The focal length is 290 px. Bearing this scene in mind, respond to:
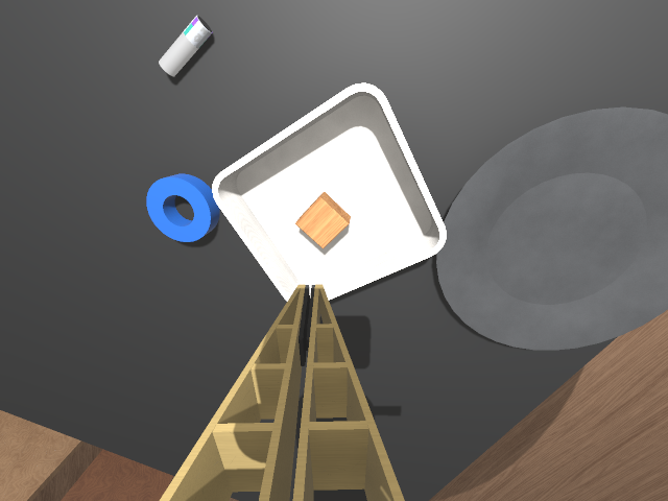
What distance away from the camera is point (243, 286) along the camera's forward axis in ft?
1.105

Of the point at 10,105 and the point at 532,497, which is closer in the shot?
the point at 10,105

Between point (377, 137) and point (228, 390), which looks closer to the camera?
point (377, 137)

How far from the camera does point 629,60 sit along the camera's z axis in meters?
0.213

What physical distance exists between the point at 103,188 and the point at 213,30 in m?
0.197

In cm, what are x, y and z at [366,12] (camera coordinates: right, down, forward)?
(2.5, -18.1, 22.0)

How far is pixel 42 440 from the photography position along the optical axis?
90.8 centimetres

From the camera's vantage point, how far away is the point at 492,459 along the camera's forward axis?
132.7 cm

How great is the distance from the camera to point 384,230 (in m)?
0.286

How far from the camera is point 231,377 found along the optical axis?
40.1cm

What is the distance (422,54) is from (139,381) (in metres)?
0.536

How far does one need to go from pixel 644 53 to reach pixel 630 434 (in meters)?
1.625

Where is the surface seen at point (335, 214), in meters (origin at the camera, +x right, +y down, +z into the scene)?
(0.001, -0.032, 0.259)

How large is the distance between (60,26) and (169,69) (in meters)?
0.108

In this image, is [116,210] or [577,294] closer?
[577,294]

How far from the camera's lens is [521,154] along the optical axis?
9.25 inches

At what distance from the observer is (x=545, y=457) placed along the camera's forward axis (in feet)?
4.200

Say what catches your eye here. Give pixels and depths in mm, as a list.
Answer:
- battery [185, 46]: 232 mm
- tray [352, 179]: 269 mm
- plate [564, 233]: 265 mm
- block [324, 220]: 263 mm
